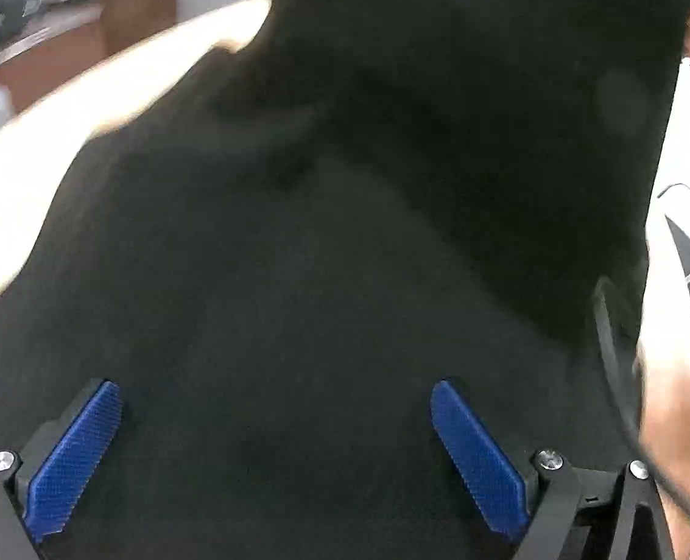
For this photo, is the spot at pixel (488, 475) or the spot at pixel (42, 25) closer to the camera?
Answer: The closer one is the spot at pixel (488, 475).
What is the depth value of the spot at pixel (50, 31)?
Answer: Around 75 centimetres.
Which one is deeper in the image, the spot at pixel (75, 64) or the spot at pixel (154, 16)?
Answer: The spot at pixel (154, 16) is farther.
